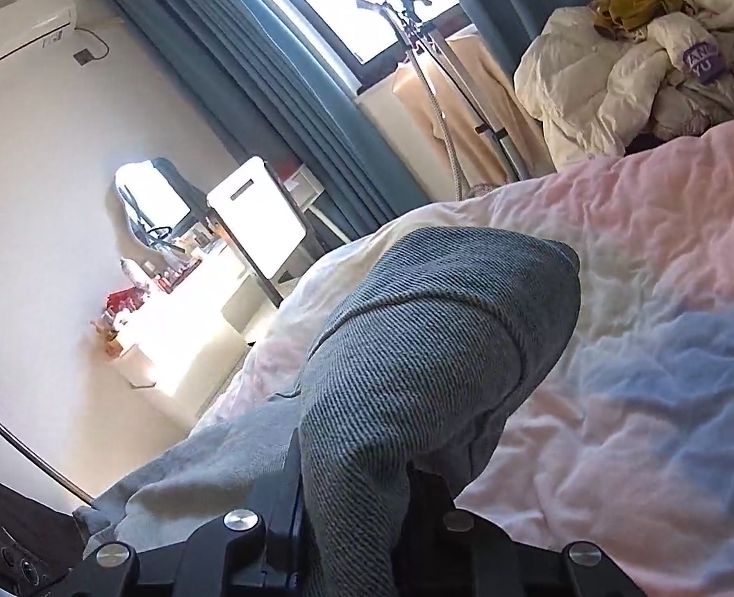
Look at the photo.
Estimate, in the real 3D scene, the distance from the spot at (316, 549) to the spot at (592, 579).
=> around 5.5 centimeters
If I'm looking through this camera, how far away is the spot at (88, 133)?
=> around 146.0 centimeters
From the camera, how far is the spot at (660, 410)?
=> around 25.1 centimeters
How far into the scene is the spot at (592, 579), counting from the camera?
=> around 5.6 centimeters
